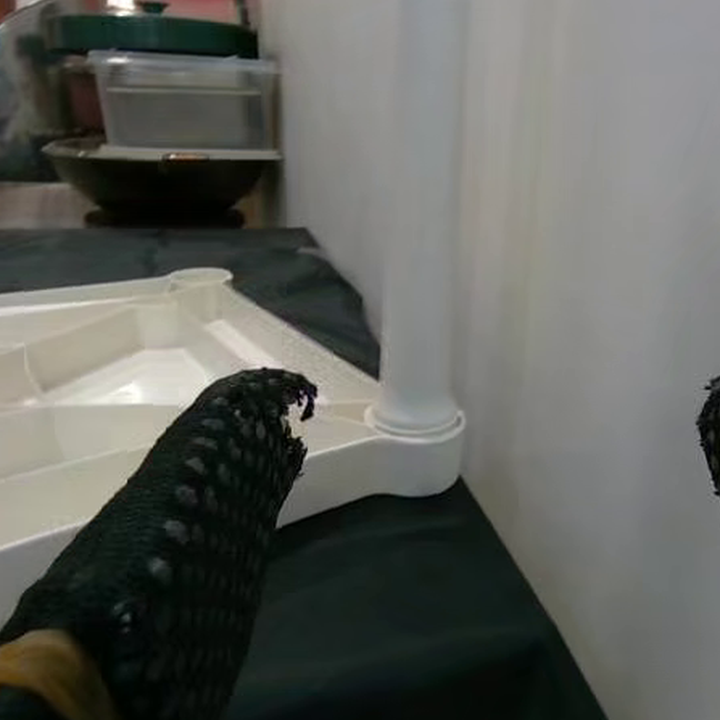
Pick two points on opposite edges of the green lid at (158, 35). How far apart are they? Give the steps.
True span ≈ 30.5 cm
Edge pixels: (47, 33), (255, 37)
Apparent span = √((255 - 47)² + (37 - 33)²) = 208 px
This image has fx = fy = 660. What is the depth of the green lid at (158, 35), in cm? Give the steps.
Distance from the camera = focal length × true span / apparent span = 660 × 30.5 / 208 = 96.8 cm
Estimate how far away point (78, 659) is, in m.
0.057
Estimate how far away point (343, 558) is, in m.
0.303
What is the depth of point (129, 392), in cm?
41.8
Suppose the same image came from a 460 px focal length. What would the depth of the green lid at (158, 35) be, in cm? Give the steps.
Distance from the camera = focal length × true span / apparent span = 460 × 30.5 / 208 = 67.5 cm
